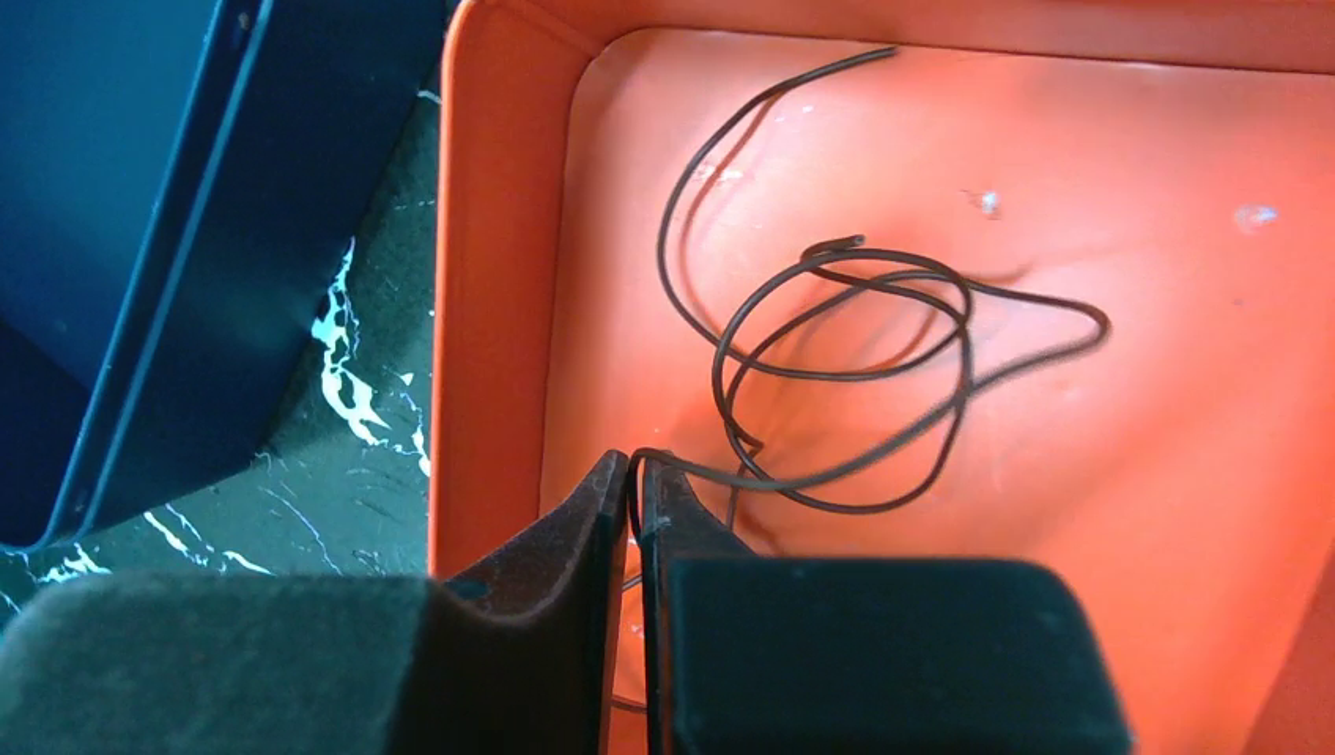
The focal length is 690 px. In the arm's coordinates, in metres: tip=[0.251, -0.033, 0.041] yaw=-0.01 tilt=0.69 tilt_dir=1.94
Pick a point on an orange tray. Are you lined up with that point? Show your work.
Orange tray: at (1082, 148)
Going straight down, the gripper lands at: (675, 421)
Gap right in the picture ~ 0.088 m
Gap up in the picture ~ 0.067 m
Picture right, in the arm's axes = (cos(yaw), sin(yaw)) = (cos(-0.01), sin(-0.01)) = (1.000, -0.010)
Picture up, in the arm's axes = (-sin(yaw), cos(yaw)) = (0.010, 1.000)
Move = gap right * picture right + gap up * picture up = 0.088 * (1.000, -0.010) + 0.067 * (0.010, 1.000) = (0.089, 0.066) m
New position = tip + move = (0.251, -0.033) + (0.089, 0.066) = (0.340, 0.033) m
Length of the move = sqrt(0.089**2 + 0.066**2) = 0.111 m
Lined up (within 0.02 m)? 0.111 >= 0.02, so no
